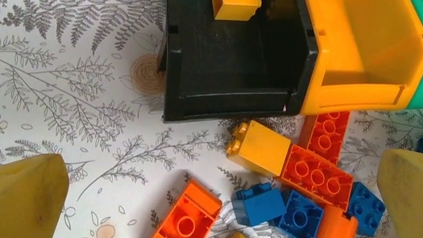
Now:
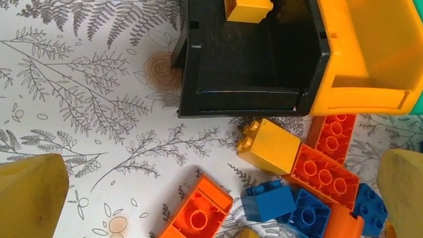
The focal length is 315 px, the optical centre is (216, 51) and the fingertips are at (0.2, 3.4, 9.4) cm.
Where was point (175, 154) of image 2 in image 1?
[163, 159]
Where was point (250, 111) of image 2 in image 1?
[237, 113]
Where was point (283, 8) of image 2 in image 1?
[272, 4]
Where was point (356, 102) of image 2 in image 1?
[349, 100]
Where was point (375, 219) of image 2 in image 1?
[369, 218]
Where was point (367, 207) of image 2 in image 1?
[361, 207]
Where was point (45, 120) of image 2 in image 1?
[30, 130]
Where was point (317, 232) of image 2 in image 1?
[309, 234]
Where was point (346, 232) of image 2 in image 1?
[340, 233]
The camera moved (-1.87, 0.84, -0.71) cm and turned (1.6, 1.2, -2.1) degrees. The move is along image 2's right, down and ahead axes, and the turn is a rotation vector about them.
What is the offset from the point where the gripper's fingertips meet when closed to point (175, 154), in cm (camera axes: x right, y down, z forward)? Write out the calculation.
Match in image 1: (163, 159)
Lens distortion: small
Without the rotation = (163, 159) rotated by (-1.6, -1.2, 2.1) degrees = (151, 167)
Parallax in x = 151 - 175 = -24 px
Pixels from centre = 151 - 216 = -65 px
Depth = (focal length * move right - pixels from centre * move ahead) / parallax = (315 * (-1.87) - (-65) * (-0.71)) / (-24) = (-589.05 - 46.15) / (-24) = -635.2 / (-24) = 26.5 cm
Right of the camera = (x - centre x) * depth / focal length = (175 - 216) * 26.5 / 315 = -3.4 cm
Down from the camera = (y - centre y) * depth / focal length = (154 - 51) * 26.5 / 315 = 8.7 cm
From the fingertips = (right, down, depth) - fingertips = (-3.4, 8.7, 26.5) - (0.2, 3.4, 9.4) = (-3.6, 5.3, 17.1) cm
Between the fingers? no
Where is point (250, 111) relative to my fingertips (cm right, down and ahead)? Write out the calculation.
Match in image 1: (237, 113)
Lens distortion: small
Without the rotation = (237, 113) rotated by (-1.6, -1.2, 2.1) degrees = (228, 123)
Parallax in x = 228 - 250 = -22 px
Pixels from centre = 228 - 216 = 12 px
Depth = (focal length * move right - pixels from centre * move ahead) / parallax = (315 * (-1.87) - 12 * (-0.71)) / (-22) = (-589.05 - (-8.52)) / (-22) = -580.53 / (-22) = 26.4 cm
Right of the camera = (x - centre x) * depth / focal length = (250 - 216) * 26.4 / 315 = 2.8 cm
Down from the camera = (y - centre y) * depth / focal length = (111 - 51) * 26.4 / 315 = 5.0 cm
From the fingertips = (right, down, depth) - fingertips = (2.8, 5.0, 26.4) - (0.2, 3.4, 9.4) = (2.6, 1.6, 17.0) cm
Between the fingers? no
